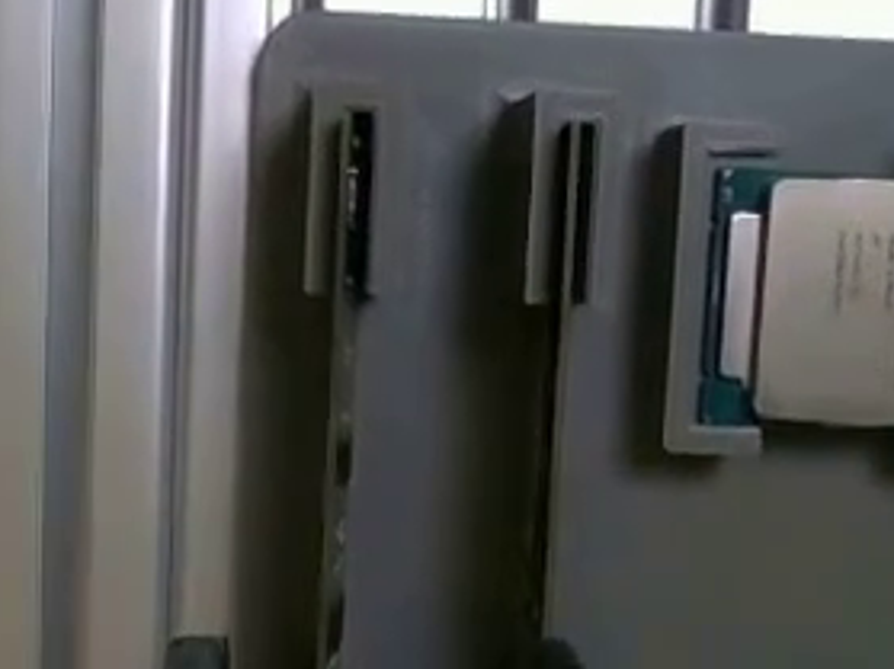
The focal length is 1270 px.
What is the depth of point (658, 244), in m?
0.228
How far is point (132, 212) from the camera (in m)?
0.237
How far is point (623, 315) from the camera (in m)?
0.231
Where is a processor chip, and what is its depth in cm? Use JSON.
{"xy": [866, 308], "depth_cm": 21.7}
